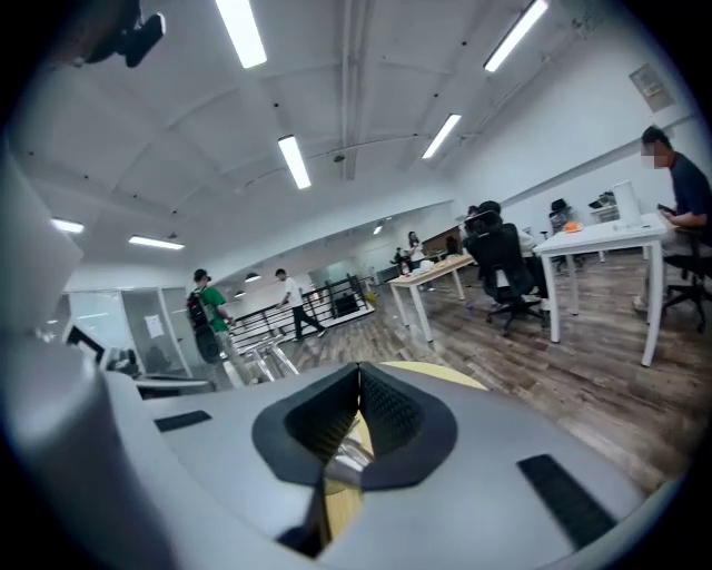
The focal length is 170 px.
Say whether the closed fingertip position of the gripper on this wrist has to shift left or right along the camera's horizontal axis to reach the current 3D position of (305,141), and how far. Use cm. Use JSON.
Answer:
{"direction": "left", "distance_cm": 94.5}

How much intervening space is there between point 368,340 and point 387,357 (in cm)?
70.1

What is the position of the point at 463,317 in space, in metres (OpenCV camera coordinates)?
(1.392, 0.487, 1.975)

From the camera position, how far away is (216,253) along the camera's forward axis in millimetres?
3593

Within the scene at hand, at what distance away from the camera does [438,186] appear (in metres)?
4.000

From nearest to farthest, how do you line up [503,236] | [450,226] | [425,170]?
[503,236] → [425,170] → [450,226]

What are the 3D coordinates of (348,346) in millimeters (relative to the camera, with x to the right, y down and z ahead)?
(-137, 1007, 2461)

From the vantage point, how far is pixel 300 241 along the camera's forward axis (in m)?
3.847

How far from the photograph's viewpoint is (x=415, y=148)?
10.388ft

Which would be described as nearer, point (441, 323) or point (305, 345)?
point (441, 323)

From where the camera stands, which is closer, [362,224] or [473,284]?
[473,284]

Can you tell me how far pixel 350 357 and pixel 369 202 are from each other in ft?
11.632

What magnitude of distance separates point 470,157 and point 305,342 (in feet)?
18.626

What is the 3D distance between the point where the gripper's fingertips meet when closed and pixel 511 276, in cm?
173.0

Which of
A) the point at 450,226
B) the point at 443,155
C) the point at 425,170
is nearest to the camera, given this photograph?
the point at 443,155

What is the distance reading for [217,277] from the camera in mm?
3663

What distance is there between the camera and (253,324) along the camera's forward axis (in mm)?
4323

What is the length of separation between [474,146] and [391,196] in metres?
2.364

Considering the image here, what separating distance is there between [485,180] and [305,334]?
564.5cm

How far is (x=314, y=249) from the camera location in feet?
17.369

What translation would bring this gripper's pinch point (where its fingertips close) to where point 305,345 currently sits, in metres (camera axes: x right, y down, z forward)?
(-1.039, 1.243, 3.047)

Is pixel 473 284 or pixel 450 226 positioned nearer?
pixel 473 284

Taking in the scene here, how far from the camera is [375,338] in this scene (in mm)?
2415

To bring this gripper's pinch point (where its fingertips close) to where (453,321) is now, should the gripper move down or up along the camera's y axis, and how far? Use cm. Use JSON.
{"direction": "down", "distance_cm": 47.5}

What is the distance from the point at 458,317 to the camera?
6.627 feet

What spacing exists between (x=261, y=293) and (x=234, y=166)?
149.03 inches

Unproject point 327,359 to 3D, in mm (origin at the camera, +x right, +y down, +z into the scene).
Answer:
(-432, 1123, 2263)
